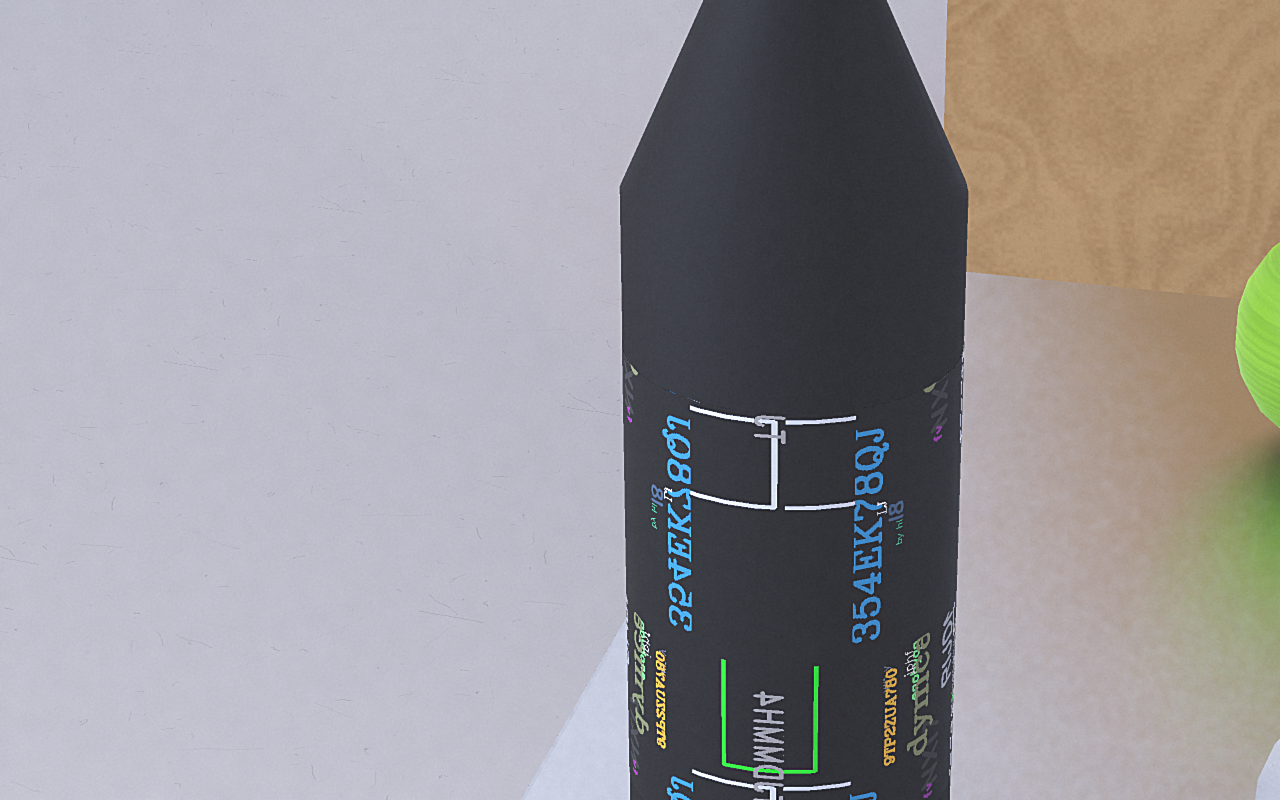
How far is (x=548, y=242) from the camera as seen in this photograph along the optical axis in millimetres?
3298

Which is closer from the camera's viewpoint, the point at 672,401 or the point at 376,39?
the point at 672,401

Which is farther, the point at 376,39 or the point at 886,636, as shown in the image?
the point at 376,39

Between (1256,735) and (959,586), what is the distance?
10.8 cm

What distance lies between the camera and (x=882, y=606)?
0.745 meters

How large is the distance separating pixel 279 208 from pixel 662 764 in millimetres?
2650

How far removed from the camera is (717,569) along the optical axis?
74.0 cm

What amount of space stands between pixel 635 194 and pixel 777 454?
0.208 ft

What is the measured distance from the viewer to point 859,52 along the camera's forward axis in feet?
2.313

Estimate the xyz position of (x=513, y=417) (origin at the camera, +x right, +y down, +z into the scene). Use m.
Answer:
(-0.110, 0.015, 2.950)

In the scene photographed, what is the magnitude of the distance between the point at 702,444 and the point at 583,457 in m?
2.151

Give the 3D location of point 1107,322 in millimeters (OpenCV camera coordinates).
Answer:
(154, -26, 1119)

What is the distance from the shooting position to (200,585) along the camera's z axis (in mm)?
2686

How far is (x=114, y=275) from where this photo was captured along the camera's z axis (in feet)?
10.630

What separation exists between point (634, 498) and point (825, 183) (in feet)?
0.308

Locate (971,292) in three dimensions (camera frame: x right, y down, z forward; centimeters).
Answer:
(11.2, -3.6, 114.2)

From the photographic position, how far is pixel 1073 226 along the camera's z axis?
141.5 cm

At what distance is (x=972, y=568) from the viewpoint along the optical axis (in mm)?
968

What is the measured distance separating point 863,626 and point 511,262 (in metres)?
2.523

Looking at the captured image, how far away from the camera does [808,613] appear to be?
740 mm
